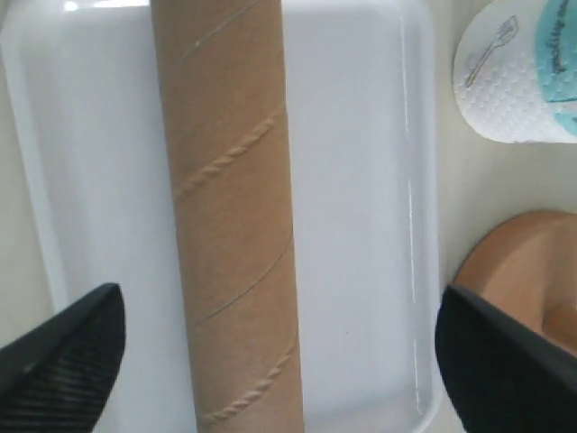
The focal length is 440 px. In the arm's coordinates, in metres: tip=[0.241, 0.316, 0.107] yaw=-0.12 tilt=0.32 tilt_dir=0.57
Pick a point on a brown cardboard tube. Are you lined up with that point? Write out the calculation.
Brown cardboard tube: pixel (230, 207)
Where the gripper would land: (249, 259)
Error right in the picture ≈ -0.008 m
Error up in the picture ≈ 0.021 m
Picture right, in the arm's axes = (cos(yaw), sin(yaw)) = (cos(-0.12), sin(-0.12)) = (0.993, -0.120)
Picture up, in the arm's axes = (-sin(yaw), cos(yaw)) = (0.120, 0.993)
Move = error right * picture right + error up * picture up = -0.008 * (0.993, -0.120) + 0.021 * (0.120, 0.993) = (-0.005, 0.022) m
New position = tip + move = (0.241, 0.316) + (-0.005, 0.022) = (0.236, 0.338) m
Distance to move = sqrt((-0.005)^2 + 0.022^2) = 0.023 m
Lined up (within 0.02 m)? 0.023 >= 0.02, so no
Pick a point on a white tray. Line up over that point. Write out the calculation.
White tray: pixel (361, 180)
Where the gripper would land: (249, 259)
Error right in the picture ≈ 0.073 m
Error up in the picture ≈ 0.024 m
Picture right, in the arm's axes = (cos(yaw), sin(yaw)) = (cos(-0.12), sin(-0.12)) = (0.993, -0.120)
Picture up, in the arm's axes = (-sin(yaw), cos(yaw)) = (0.120, 0.993)
Move = error right * picture right + error up * picture up = 0.073 * (0.993, -0.120) + 0.024 * (0.120, 0.993) = (0.075, 0.015) m
New position = tip + move = (0.241, 0.316) + (0.075, 0.015) = (0.316, 0.331) m
Distance to move = sqrt(0.075^2 + 0.015^2) = 0.076 m
Already lined up (within 0.02 m)? 0.076 >= 0.02, so no
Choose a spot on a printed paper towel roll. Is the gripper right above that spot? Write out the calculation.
Printed paper towel roll: pixel (518, 73)
Where the gripper would land: (249, 259)
Error right in the picture ≈ 0.121 m
Error up in the picture ≈ 0.077 m
Picture right, in the arm's axes = (cos(yaw), sin(yaw)) = (cos(-0.12), sin(-0.12)) = (0.993, -0.120)
Picture up, in the arm's axes = (-sin(yaw), cos(yaw)) = (0.120, 0.993)
Move = error right * picture right + error up * picture up = 0.121 * (0.993, -0.120) + 0.077 * (0.120, 0.993) = (0.129, 0.062) m
New position = tip + move = (0.241, 0.316) + (0.129, 0.062) = (0.370, 0.378) m
Distance to move = sqrt(0.129^2 + 0.062^2) = 0.143 m
Lined up (within 0.02 m)? 0.143 >= 0.02, so no
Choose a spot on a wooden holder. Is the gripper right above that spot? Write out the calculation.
Wooden holder: pixel (523, 271)
Where the gripper would land: (249, 259)
Error right in the picture ≈ 0.164 m
Error up in the picture ≈ -0.026 m
Picture right, in the arm's axes = (cos(yaw), sin(yaw)) = (cos(-0.12), sin(-0.12)) = (0.993, -0.120)
Picture up, in the arm's axes = (-sin(yaw), cos(yaw)) = (0.120, 0.993)
Move = error right * picture right + error up * picture up = 0.164 * (0.993, -0.120) + (-0.026) * (0.120, 0.993) = (0.160, -0.045) m
New position = tip + move = (0.241, 0.316) + (0.160, -0.045) = (0.401, 0.271) m
Distance to move = sqrt(0.160^2 + (-0.045)^2) = 0.166 m
Lined up (within 0.02 m)? 0.166 >= 0.02, so no
